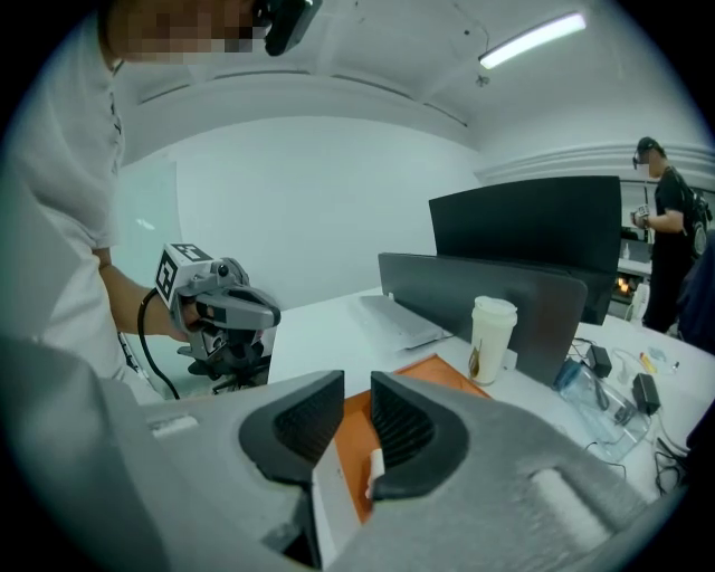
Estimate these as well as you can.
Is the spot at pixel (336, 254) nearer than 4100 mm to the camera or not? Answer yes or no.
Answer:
yes
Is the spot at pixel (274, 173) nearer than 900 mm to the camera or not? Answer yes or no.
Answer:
no
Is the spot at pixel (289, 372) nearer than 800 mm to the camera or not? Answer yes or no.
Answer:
yes
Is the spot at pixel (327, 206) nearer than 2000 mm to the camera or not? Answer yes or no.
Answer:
yes
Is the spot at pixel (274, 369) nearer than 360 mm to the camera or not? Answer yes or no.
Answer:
no
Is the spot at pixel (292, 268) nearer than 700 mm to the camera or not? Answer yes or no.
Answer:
no
